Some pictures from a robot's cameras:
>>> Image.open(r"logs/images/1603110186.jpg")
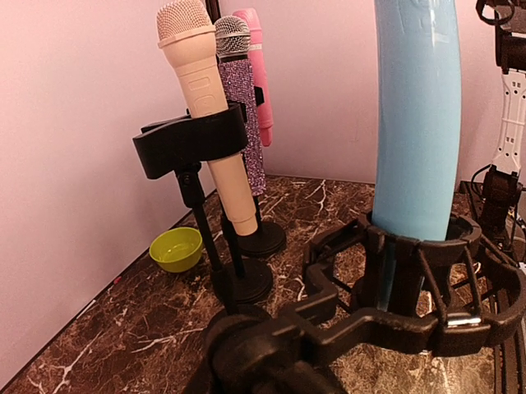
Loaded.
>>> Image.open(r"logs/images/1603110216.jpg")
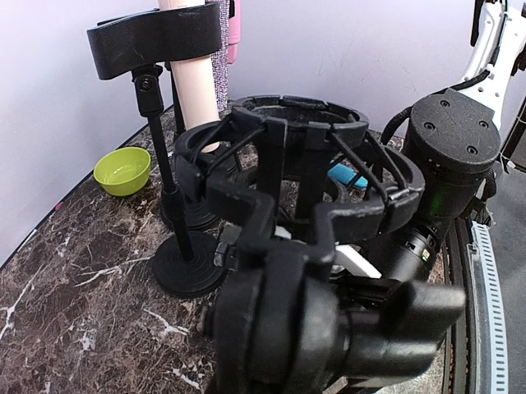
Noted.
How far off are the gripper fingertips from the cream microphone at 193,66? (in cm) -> 19 cm.
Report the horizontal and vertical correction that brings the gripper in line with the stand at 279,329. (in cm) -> 0 cm to the right / 4 cm up.
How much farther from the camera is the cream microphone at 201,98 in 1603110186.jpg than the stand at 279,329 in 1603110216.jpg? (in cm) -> 16 cm.
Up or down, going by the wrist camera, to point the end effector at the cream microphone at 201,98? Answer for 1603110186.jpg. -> Up.
